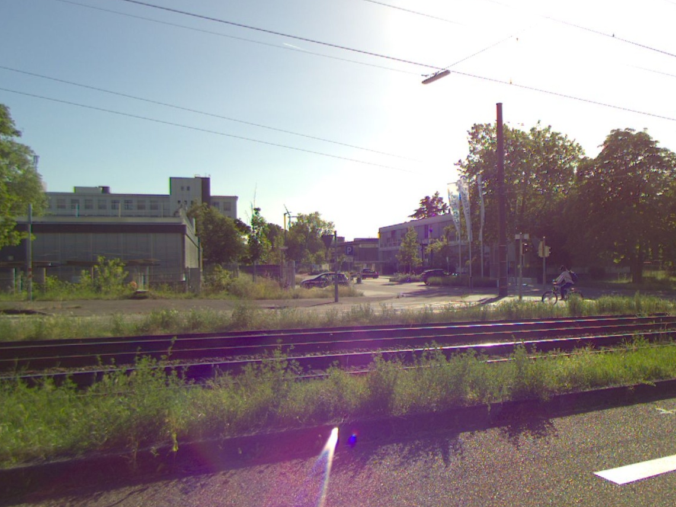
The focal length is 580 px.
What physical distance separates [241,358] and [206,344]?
1.41 m

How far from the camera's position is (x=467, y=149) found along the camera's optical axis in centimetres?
6476

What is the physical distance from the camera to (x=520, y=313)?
15530 mm

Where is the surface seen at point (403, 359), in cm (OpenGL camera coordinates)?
(104, -162, -914)

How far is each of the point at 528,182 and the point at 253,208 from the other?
113 ft

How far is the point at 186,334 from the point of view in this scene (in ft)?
36.8

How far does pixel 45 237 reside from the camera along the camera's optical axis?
4440 cm

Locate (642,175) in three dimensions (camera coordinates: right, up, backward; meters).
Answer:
(24.34, 6.06, -44.08)

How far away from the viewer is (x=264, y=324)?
42.2ft

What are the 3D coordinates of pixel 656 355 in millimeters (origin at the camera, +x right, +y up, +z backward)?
(4102, -1262, -7041)

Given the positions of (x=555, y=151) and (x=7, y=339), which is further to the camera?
(x=555, y=151)

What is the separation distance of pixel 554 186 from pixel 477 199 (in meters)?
8.46

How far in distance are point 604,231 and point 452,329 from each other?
1373 inches

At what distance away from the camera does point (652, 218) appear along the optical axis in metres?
44.7

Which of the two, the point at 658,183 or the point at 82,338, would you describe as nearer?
the point at 82,338

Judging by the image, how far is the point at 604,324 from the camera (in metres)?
13.6

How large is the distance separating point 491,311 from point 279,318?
5840 mm

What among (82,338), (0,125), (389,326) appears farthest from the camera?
(0,125)

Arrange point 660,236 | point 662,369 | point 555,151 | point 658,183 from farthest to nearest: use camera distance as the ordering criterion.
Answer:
point 555,151
point 658,183
point 660,236
point 662,369

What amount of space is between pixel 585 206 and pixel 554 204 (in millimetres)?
10689

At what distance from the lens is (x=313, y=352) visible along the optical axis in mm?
8895

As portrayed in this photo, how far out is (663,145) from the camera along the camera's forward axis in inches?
1782

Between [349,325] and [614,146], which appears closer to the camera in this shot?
[349,325]
